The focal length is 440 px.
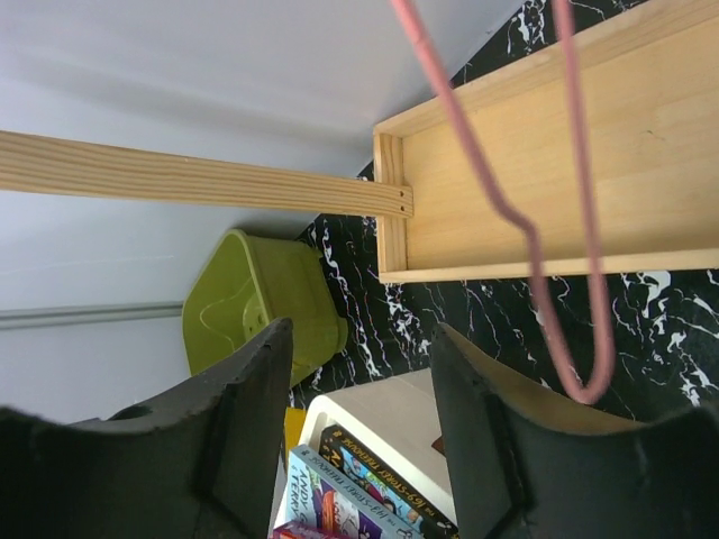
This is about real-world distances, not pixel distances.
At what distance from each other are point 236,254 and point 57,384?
423 millimetres

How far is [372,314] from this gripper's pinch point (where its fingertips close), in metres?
0.60

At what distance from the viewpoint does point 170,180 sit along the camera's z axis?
43.6 cm

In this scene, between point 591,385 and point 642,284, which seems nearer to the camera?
point 642,284

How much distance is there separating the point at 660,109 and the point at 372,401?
0.40 metres

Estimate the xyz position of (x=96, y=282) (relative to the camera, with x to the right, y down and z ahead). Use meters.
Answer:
(-0.506, 0.015, 0.824)

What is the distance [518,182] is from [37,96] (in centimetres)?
53.6

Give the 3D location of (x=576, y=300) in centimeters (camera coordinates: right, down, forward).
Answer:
(23.8, 2.9, 49.0)

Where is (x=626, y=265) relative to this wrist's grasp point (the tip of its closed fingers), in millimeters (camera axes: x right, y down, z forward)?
(243, -28, 252)

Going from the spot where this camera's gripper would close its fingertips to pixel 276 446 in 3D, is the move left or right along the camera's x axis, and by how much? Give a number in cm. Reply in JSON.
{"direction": "left", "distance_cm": 2.4}

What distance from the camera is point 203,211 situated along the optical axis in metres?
0.73

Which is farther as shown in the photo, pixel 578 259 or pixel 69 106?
pixel 69 106

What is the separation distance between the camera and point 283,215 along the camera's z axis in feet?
2.70

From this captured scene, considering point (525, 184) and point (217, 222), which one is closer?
point (525, 184)

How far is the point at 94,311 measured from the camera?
90.8 cm

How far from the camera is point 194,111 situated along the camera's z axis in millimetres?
530

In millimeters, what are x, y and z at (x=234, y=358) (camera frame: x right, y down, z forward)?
(-32, 21, 109)

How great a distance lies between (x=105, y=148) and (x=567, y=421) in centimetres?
45.0

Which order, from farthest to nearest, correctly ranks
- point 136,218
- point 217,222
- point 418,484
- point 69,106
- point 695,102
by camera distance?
point 217,222 → point 136,218 → point 69,106 → point 695,102 → point 418,484

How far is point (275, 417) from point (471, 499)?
0.06 m

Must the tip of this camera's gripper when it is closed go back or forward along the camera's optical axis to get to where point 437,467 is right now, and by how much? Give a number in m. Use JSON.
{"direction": "forward", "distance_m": 0.191}

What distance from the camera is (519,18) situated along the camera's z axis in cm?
53.9

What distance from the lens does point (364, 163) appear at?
0.75 m

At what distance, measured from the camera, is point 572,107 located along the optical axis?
47.6 cm

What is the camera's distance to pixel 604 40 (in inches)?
17.04

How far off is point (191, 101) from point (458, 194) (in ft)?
1.18

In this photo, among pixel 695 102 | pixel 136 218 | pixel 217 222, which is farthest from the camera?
pixel 217 222
